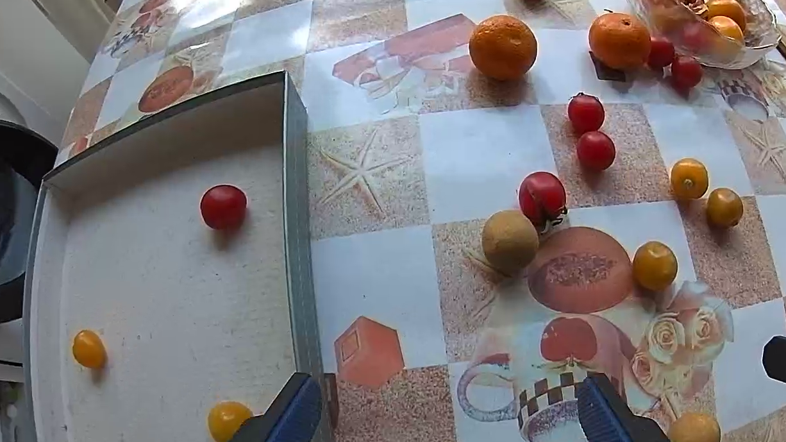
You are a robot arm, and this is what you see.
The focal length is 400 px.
After rotating the image 360 degrees, is the red cherry tomato @ 222,205 on the left or right of the tan round fruit @ 510,240? left
To swap the red cherry tomato @ 222,205 and the tan round fruit @ 510,240, which way should someone at the camera slide the tan round fruit @ 510,240, left or right? left
